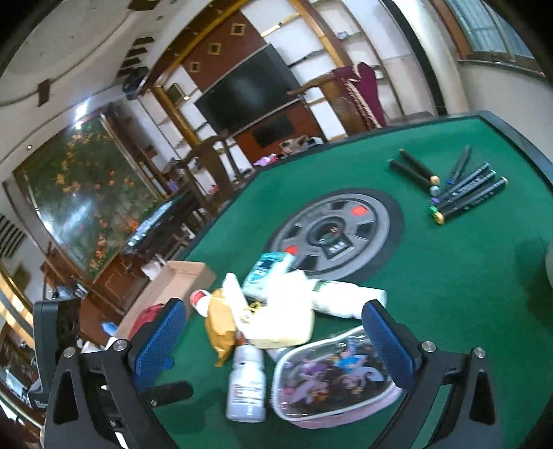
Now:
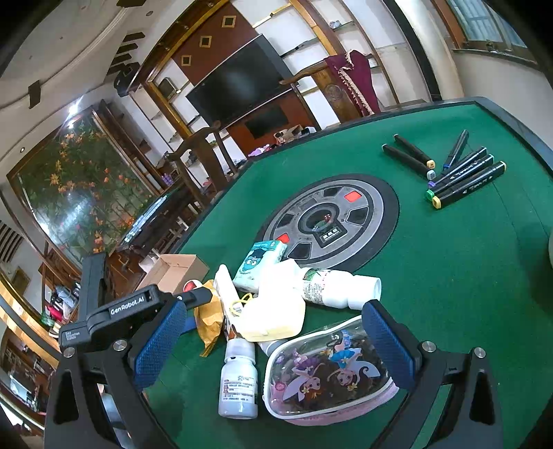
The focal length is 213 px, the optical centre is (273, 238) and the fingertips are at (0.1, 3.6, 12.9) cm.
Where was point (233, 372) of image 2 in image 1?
[242, 377]
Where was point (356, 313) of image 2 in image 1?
[360, 322]
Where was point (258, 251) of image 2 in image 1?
[266, 262]
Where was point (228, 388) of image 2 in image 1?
[237, 392]
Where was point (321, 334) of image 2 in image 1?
[327, 342]
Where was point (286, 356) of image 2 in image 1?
[294, 362]
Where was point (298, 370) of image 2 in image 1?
[306, 375]
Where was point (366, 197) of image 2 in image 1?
[372, 212]
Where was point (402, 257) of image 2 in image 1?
[407, 271]
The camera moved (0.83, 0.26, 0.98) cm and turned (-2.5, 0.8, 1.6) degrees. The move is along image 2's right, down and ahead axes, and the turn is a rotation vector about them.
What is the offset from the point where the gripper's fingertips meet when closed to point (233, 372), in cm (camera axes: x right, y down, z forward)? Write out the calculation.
Match in image 1: (242, 377)
Lens distortion: too large to triangulate
Depth by eye ≈ 15.8 cm
Right of the camera ≈ -3.5 cm
Down from the camera ≈ 11.8 cm
Offset = (right, down, depth) - fingertips = (-3.5, 11.8, 15.8) - (0.1, 3.6, 12.9) = (-3.6, 8.2, 2.9) cm
Would closing now pinch that exact spot? no
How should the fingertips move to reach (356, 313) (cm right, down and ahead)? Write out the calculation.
Match in image 1: (360, 322)
Lens distortion: too large to triangulate
Depth by eye ≈ 17.4 cm
Right of the camera ≈ 7.5 cm
Down from the camera ≈ 6.8 cm
Offset = (right, down, depth) - fingertips = (7.5, 6.8, 17.4) - (0.1, 3.6, 12.9) = (7.4, 3.2, 4.5) cm
Would closing now pinch that exact spot? no
